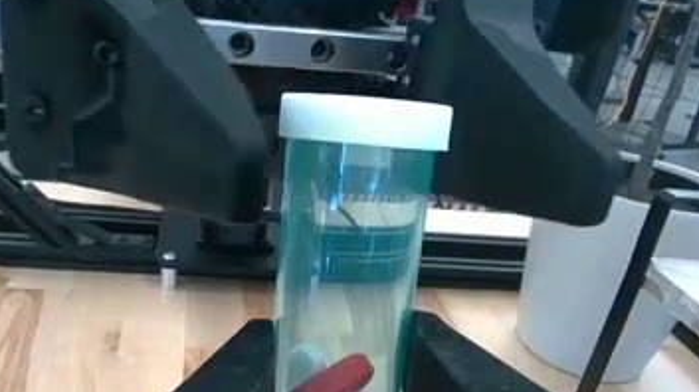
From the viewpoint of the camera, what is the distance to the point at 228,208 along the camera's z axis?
103mm

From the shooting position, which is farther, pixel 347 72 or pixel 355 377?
pixel 347 72

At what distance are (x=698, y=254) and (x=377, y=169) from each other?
0.369 metres

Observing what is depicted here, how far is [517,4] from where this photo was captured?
15.6 centimetres

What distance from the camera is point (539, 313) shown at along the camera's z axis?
477mm

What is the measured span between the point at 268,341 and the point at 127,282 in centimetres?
42.6

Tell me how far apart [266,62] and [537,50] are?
2.45 inches

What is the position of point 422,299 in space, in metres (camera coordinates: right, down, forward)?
(0.059, 0.087, 0.539)

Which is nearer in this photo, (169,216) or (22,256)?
(22,256)

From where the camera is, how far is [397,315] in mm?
108

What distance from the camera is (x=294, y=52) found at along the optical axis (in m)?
0.161

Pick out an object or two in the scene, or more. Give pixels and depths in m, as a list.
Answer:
- pale teal-green medicine bottle (353, 282): 0.102 m

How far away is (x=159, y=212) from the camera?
0.558 meters

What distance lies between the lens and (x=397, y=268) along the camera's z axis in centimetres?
10.5

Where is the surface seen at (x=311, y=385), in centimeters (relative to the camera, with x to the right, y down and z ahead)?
(-0.6, 3.1, 10.3)

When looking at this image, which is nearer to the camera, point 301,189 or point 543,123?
point 301,189

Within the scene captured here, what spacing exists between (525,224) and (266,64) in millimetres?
594

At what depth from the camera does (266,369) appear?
8.6cm
